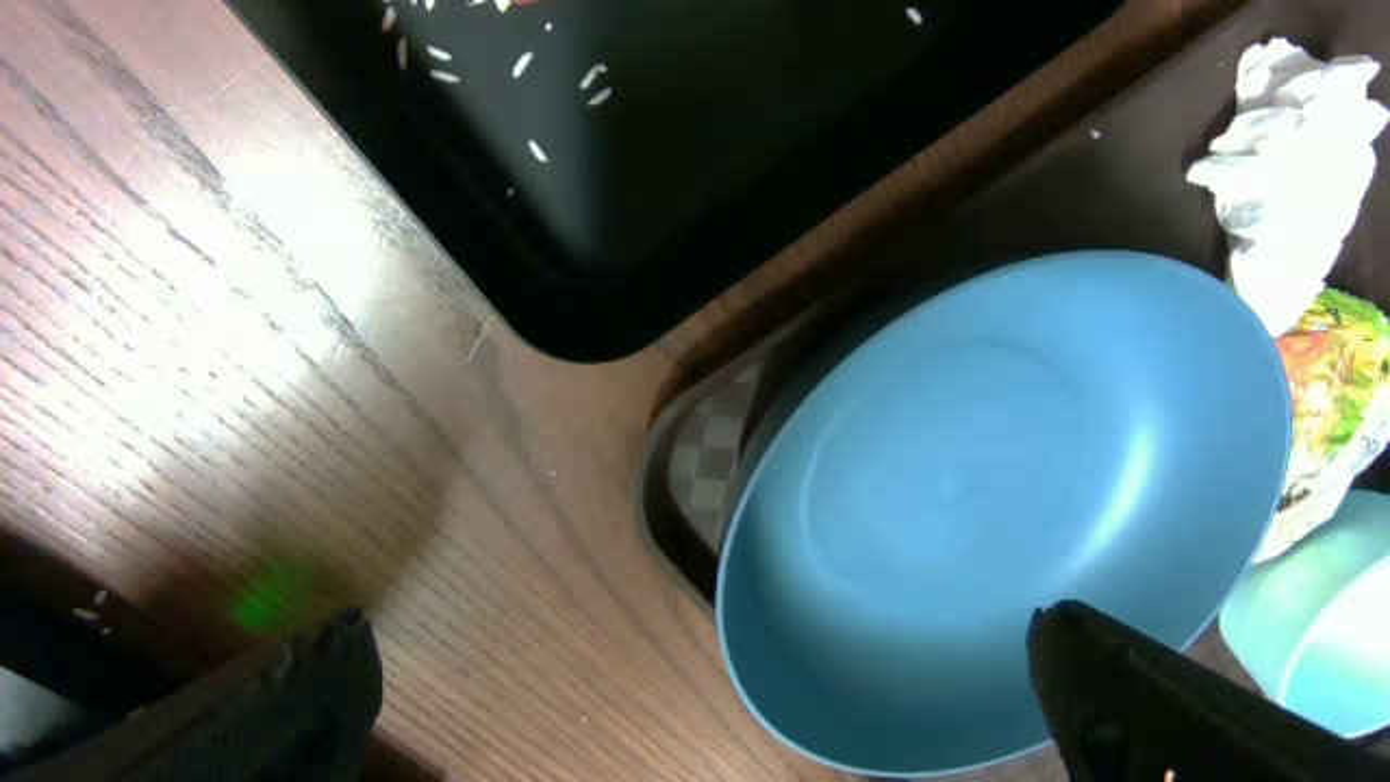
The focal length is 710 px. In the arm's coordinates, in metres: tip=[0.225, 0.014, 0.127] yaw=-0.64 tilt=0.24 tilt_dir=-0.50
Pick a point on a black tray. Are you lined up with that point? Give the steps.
Black tray: pixel (604, 237)
Going straight down, the gripper lands at: (609, 369)
Offset right in the image ≈ 0.004 m
Offset up in the image ≈ 0.027 m
Image right, in the arm's axes = (cos(yaw), sin(yaw)) = (cos(-0.64), sin(-0.64)) = (0.802, -0.597)
Image up, in the arm's axes = (-sin(yaw), cos(yaw)) = (0.597, 0.802)
Move = offset right × image right + offset up × image up = 0.004 × (0.802, -0.597) + 0.027 × (0.597, 0.802) = (0.019, 0.019) m
New position = tip + move = (0.225, 0.014) + (0.019, 0.019) = (0.244, 0.033) m
Distance to move = √(0.019² + 0.019²) = 0.027 m
Lined up (within 0.02 m)? 0.027 ≥ 0.02, so no
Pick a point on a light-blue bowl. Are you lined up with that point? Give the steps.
Light-blue bowl: pixel (1026, 459)
Going straight down, the gripper lands at: (609, 369)
Offset right in the image ≈ 0.160 m
Offset up in the image ≈ -0.063 m
Image right, in the arm's axes = (cos(yaw), sin(yaw)) = (cos(-0.64), sin(-0.64)) = (0.802, -0.597)
Image up, in the arm's axes = (-sin(yaw), cos(yaw)) = (0.597, 0.802)
Move = offset right × image right + offset up × image up = 0.160 × (0.802, -0.597) + (-0.063) × (0.597, 0.802) = (0.091, -0.146) m
New position = tip + move = (0.225, 0.014) + (0.091, -0.146) = (0.316, -0.132) m
Distance to move = √(0.091² + (-0.146)²) = 0.172 m
Lined up (within 0.02 m)? 0.172 ≥ 0.02, so no
